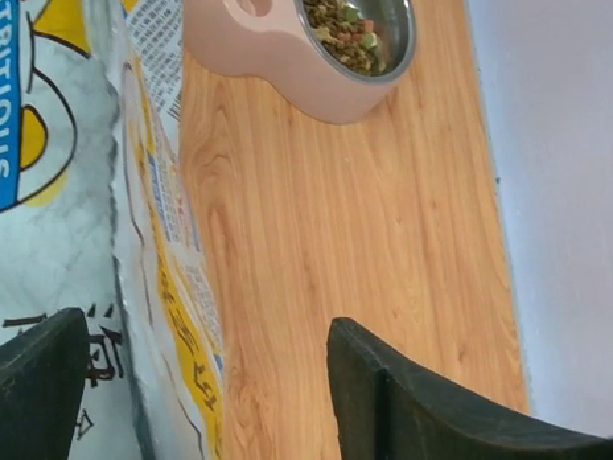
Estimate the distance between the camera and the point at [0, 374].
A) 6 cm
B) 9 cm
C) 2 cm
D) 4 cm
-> B
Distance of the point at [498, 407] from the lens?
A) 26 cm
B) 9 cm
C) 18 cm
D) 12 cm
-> B
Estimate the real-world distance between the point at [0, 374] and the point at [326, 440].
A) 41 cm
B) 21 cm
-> A
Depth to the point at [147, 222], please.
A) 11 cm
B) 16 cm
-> B
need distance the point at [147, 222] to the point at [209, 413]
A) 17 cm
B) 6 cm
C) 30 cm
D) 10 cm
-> B
